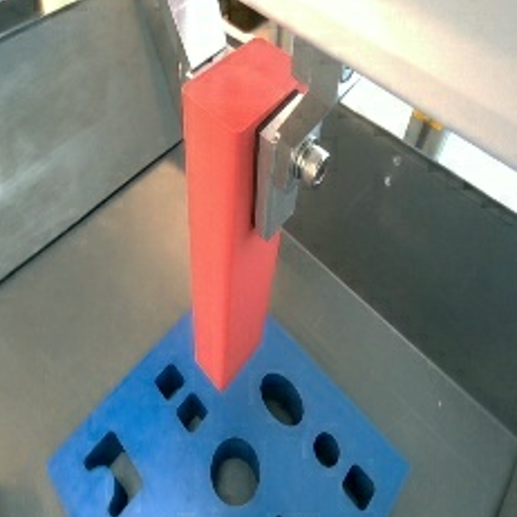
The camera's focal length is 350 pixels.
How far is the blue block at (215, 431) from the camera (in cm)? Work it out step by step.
Physical span: about 27.4 cm
Opposite edges: (77, 431), (377, 431)
Span in the image = 377 - 77 = 300 px
Depth = focal length * physical span / span in the image = 350 * 27.4 / 300 = 32.0 cm
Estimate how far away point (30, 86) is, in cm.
47.5
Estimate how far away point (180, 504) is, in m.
0.290
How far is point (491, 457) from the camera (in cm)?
35.0
